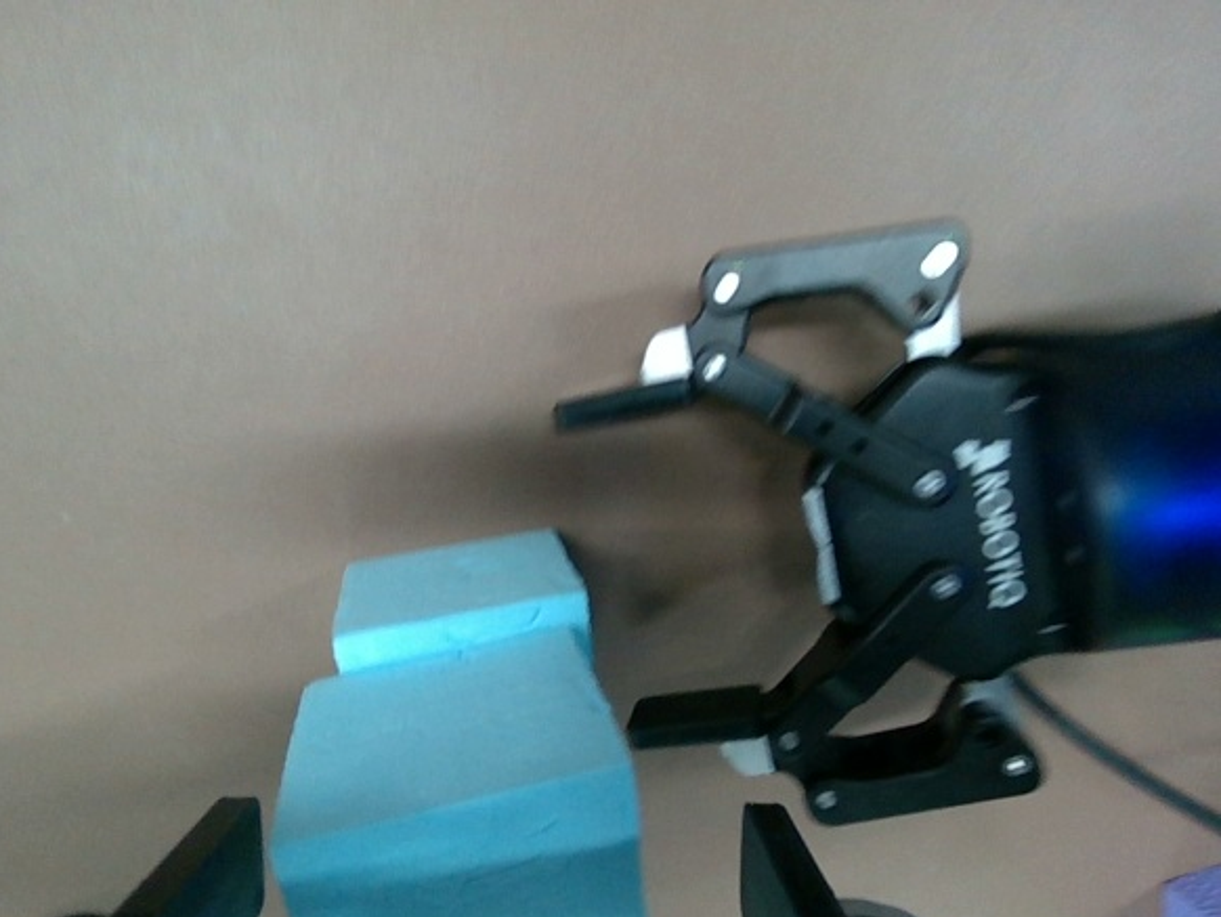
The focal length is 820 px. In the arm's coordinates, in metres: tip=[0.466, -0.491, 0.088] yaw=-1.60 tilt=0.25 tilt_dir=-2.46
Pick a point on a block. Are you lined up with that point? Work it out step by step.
Block: at (431, 603)
Spot straight below the gripper: (505, 820)
Error right in the picture ≈ -0.012 m
Error up in the picture ≈ 0.027 m
Picture right, in the arm's axes = (cos(yaw), sin(yaw)) = (cos(-1.60), sin(-1.60)) = (-0.029, -1.000)
Picture up, in the arm's axes = (-sin(yaw), cos(yaw)) = (1.000, -0.029)
Move = error right × picture right + error up × picture up = -0.012 × (-0.029, -1.000) + 0.027 × (1.000, -0.029) = (0.027, 0.011) m
Goal = tip + move = (0.466, -0.491) + (0.027, 0.011) = (0.493, -0.480) m
Length of the move = √(0.027² + 0.011²) = 0.029 m
Lined up (within 0.02 m)? 0.029 ≥ 0.02, so no
